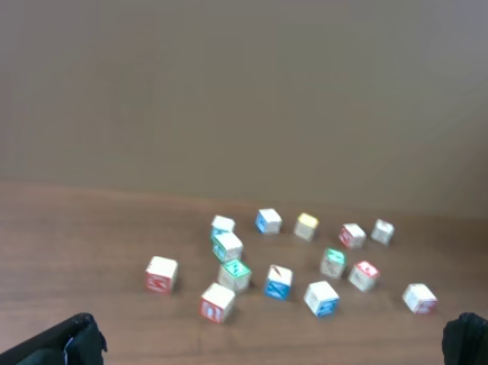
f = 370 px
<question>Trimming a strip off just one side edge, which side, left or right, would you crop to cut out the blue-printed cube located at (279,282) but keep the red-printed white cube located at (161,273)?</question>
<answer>Right</answer>
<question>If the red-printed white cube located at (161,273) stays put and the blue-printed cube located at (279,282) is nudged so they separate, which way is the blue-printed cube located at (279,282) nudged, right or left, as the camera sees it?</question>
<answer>Right</answer>
